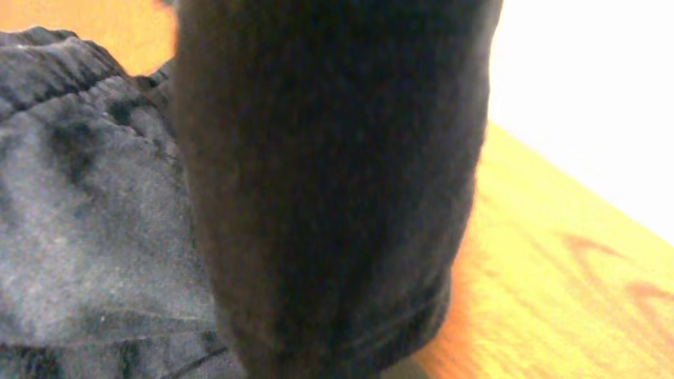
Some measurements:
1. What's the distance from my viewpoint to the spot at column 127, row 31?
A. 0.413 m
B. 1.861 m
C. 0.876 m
A
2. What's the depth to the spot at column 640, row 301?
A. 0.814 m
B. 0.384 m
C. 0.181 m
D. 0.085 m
B
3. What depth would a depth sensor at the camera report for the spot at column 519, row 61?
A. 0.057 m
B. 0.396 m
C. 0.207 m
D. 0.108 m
B
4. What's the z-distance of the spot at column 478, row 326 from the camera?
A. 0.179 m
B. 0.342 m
B
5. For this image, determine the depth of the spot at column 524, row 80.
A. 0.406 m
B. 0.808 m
A
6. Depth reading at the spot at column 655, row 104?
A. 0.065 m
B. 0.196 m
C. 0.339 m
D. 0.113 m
C
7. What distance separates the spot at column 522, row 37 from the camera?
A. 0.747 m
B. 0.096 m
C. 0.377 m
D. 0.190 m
C
